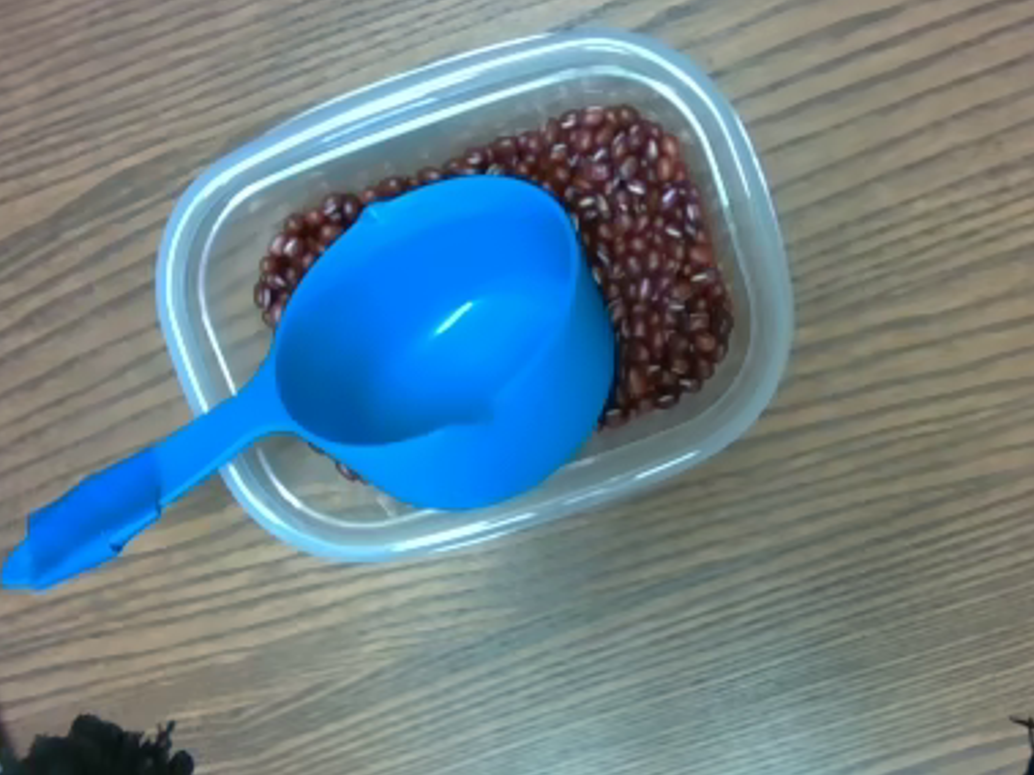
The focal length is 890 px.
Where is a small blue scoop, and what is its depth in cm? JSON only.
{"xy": [435, 372], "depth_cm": 26.7}
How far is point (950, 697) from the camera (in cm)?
32.3
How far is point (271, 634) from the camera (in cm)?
32.4
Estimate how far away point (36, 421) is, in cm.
31.1
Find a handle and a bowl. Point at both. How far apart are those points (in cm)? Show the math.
Handle: at (85, 525), depth ≈ 22.4 cm
Bowl: at (399, 124), depth ≈ 23.0 cm
Gap in the image plane ≈ 13.0 cm
Depth gap = 23.0 - 22.4 = 0.6 cm
Distance = √(gap in the image plane² + depth gap²) = √(13.0² + 0.6²) = 13.0 cm
